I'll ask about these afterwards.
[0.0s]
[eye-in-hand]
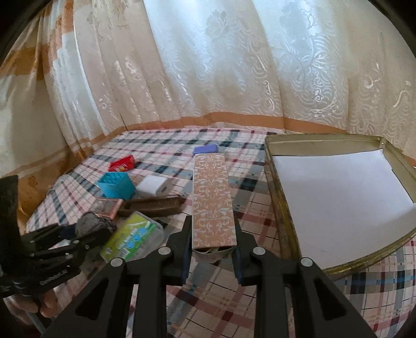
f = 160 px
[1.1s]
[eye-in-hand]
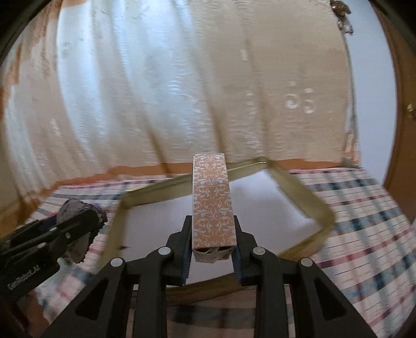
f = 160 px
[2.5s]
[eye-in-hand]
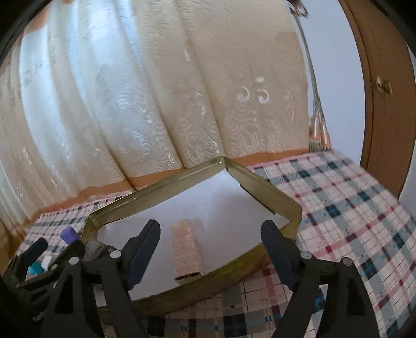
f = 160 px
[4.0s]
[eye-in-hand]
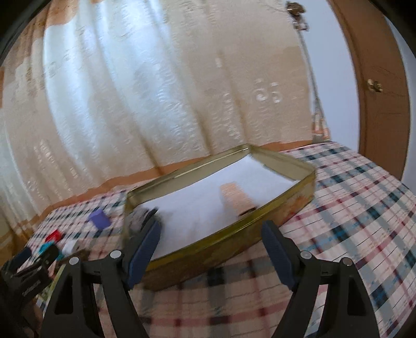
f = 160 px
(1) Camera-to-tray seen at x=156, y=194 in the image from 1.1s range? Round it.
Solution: approximately 29 centimeters
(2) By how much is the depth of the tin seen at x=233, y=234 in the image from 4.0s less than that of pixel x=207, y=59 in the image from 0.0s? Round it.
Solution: 15 centimeters
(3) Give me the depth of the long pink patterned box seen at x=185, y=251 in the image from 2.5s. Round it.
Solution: approximately 14 centimeters
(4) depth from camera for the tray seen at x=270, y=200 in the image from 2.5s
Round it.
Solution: approximately 21 centimeters
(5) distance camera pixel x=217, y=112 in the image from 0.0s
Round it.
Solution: approximately 40 centimeters
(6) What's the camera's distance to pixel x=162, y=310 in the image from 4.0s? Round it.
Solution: approximately 12 centimeters
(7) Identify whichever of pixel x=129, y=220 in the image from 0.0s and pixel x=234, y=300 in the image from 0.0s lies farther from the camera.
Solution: pixel x=129, y=220 in the image from 0.0s
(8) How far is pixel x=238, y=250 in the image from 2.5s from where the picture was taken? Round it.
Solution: approximately 18 centimeters
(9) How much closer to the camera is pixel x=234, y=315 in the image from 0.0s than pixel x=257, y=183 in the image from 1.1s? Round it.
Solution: 20 centimeters
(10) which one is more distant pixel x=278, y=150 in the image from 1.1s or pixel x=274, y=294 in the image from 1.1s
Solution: pixel x=278, y=150 in the image from 1.1s
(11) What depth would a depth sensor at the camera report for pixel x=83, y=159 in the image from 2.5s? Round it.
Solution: approximately 32 centimeters
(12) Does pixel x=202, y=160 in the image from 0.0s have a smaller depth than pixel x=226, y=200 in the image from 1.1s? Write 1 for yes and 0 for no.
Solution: 0
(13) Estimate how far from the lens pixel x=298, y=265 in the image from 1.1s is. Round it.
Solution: approximately 6 centimeters
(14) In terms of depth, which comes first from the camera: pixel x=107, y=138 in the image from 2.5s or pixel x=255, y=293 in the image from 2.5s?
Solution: pixel x=255, y=293 in the image from 2.5s
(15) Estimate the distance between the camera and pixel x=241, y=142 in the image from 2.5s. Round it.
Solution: approximately 31 centimeters
